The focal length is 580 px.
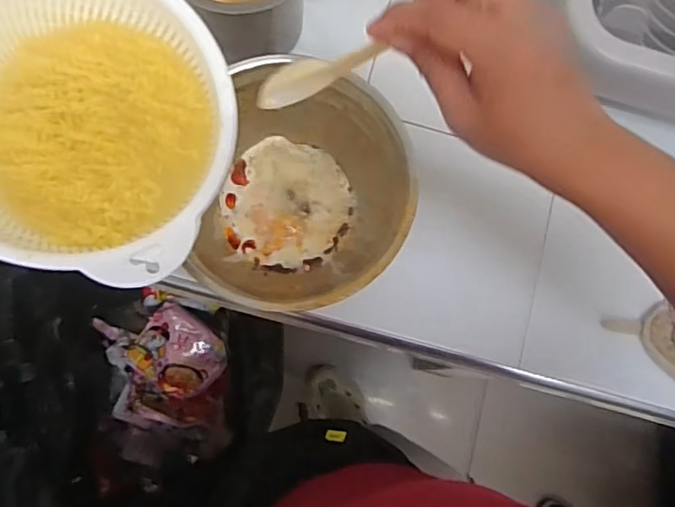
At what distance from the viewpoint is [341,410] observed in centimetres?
127.3

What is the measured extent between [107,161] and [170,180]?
0.041 meters

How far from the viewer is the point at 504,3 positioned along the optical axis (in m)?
0.255

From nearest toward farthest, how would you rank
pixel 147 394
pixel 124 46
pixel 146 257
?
pixel 146 257 < pixel 124 46 < pixel 147 394

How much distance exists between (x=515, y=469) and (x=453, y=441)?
0.155 m

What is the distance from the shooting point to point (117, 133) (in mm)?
369

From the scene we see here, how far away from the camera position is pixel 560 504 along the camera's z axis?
1.303 m

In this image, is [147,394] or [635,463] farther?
[635,463]

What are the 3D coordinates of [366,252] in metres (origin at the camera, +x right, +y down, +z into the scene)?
(0.024, -0.001, 0.480)

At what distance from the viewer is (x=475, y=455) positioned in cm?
136.0

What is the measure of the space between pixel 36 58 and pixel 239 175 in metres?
0.197

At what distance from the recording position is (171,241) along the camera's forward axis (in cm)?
34.6

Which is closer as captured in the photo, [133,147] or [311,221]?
[133,147]

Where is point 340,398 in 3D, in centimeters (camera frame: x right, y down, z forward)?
(0.7, 32.1, 127.8)

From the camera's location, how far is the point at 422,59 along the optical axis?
27.8 cm

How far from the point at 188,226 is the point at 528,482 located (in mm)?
1252

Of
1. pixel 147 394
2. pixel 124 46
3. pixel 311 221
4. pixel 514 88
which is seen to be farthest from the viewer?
pixel 147 394

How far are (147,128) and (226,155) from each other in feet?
0.186

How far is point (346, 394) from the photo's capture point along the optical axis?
50.97 inches

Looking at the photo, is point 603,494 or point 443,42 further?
point 603,494

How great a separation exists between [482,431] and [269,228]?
1.036 m

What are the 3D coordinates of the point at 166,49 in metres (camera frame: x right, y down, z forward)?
(-0.113, -0.134, 0.380)

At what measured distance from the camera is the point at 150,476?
95.4 centimetres
